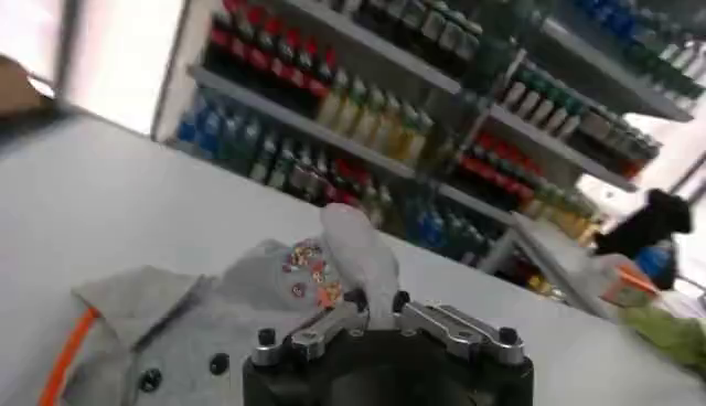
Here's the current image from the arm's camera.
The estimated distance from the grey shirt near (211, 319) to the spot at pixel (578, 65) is 1.72 m.
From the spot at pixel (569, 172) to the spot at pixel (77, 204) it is 2.10 m.
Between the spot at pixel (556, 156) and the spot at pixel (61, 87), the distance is 2.46 m.
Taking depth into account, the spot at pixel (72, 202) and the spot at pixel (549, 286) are 1.94 m apart.
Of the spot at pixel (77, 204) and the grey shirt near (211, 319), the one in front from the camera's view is the grey shirt near (211, 319).
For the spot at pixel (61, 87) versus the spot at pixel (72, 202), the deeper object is the spot at pixel (61, 87).
